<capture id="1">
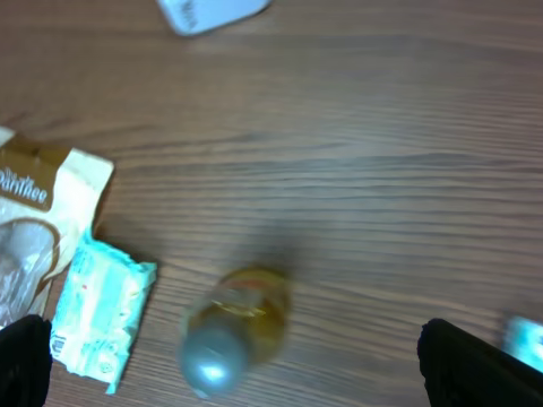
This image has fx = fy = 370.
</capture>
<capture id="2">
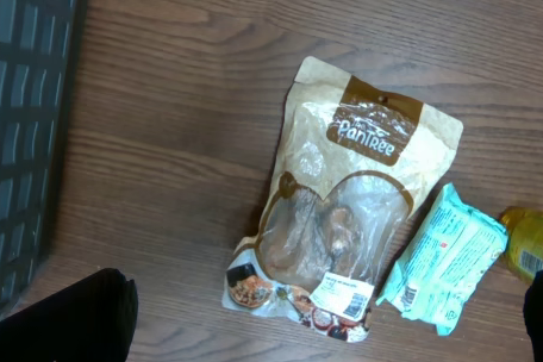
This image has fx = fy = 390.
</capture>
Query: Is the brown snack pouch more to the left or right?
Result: right
